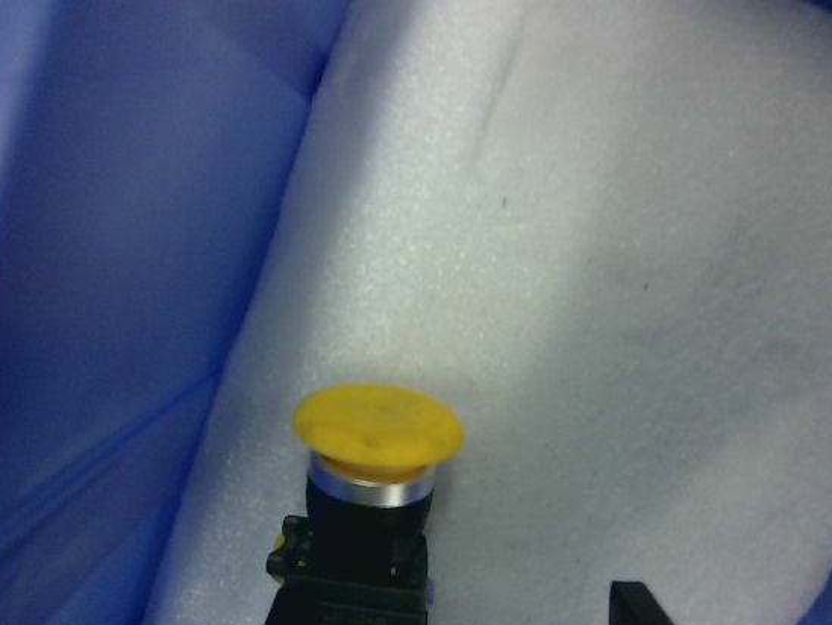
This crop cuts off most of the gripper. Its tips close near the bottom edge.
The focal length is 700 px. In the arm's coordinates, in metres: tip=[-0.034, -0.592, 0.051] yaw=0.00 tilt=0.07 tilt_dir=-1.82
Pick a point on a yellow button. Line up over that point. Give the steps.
Yellow button: at (378, 428)
Going straight down, the gripper lands at: (453, 564)
Error right in the picture ≈ -0.017 m
Error up in the picture ≈ 0.045 m
Picture right, in the arm's axes = (cos(yaw), sin(yaw)) = (cos(0.00), sin(0.00)) = (1.000, 0.000)
Picture up, in the arm's axes = (-sin(yaw), cos(yaw)) = (0.000, 1.000)
Move = error right × picture right + error up × picture up = -0.017 × (1.000, 0.000) + 0.045 × (0.000, 1.000) = (-0.017, 0.045) m
Goal = tip + move = (-0.034, -0.592) + (-0.017, 0.045) = (-0.051, -0.547) m
Distance to move = √((-0.017)² + 0.045²) = 0.048 m
Lined up before moving (within 0.02 m)? 0.048 ≥ 0.02, so no
